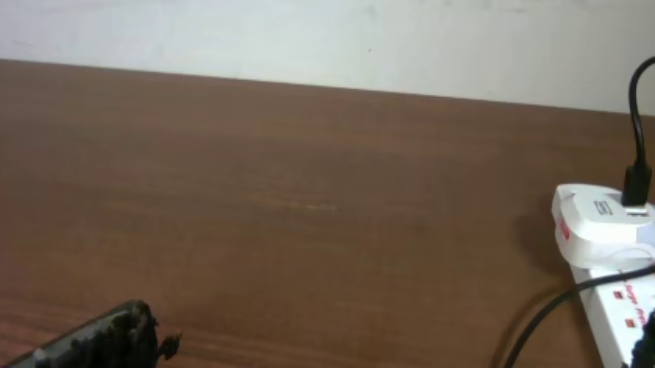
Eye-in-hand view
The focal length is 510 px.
> How far away from the fingertips is the white adapter at pixel (613,237)?
Right now, the white adapter at pixel (613,237) is 26.7 centimetres from the gripper tips.
